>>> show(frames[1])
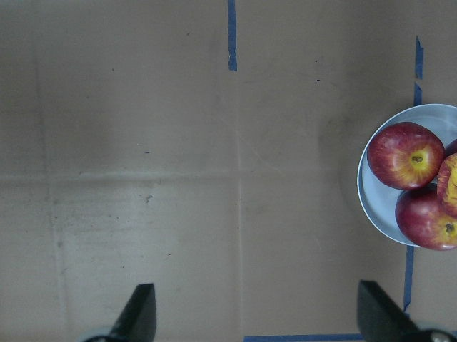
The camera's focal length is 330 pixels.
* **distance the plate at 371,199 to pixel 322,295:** 148 mm
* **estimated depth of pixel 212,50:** 412 mm
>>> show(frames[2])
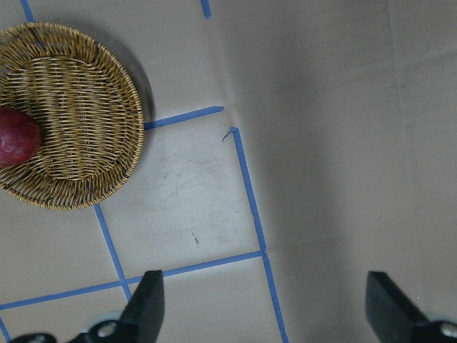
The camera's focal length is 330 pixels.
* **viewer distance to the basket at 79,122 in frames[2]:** 472 mm
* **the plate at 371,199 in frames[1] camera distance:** 429 mm
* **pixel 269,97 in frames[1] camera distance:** 419 mm
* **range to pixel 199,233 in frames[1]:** 442 mm
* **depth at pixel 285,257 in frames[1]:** 447 mm
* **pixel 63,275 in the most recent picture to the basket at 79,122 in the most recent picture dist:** 254 mm
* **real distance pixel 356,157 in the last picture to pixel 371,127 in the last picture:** 48 mm
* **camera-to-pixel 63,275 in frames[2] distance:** 535 mm
